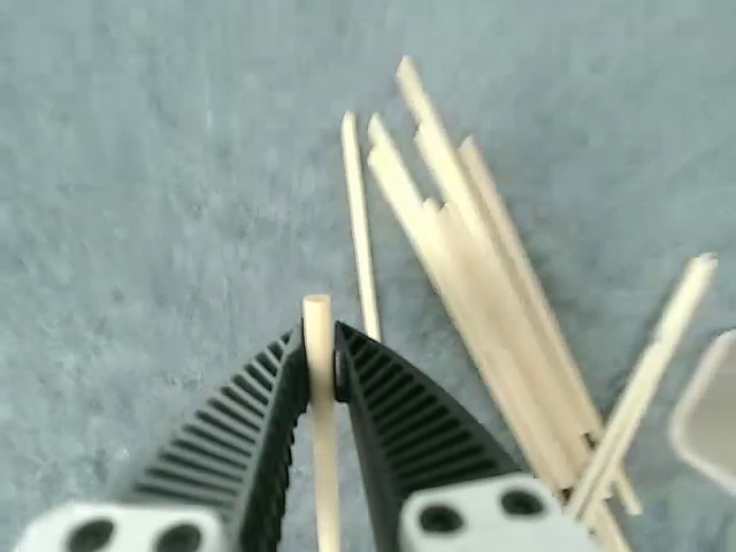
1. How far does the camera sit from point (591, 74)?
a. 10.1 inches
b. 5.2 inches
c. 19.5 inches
a
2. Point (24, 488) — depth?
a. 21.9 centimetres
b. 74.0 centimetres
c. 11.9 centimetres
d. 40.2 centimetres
a
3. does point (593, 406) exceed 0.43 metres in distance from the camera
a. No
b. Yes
a
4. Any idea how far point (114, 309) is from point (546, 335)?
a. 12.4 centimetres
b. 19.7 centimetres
b
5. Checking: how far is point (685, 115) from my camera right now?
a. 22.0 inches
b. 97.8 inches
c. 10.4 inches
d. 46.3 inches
c
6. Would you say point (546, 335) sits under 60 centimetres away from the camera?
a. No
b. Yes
b
